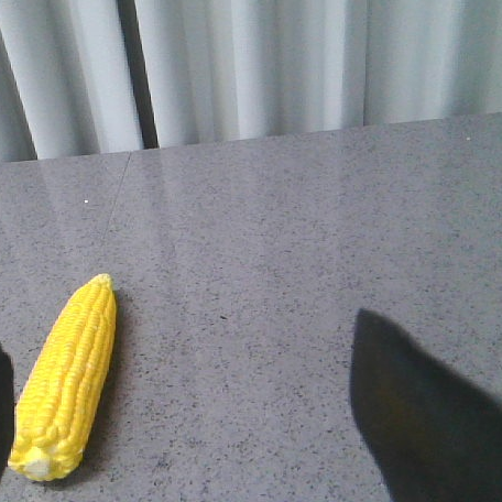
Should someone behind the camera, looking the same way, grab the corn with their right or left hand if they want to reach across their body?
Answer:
right
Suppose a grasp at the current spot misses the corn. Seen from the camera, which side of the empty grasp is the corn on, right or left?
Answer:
left
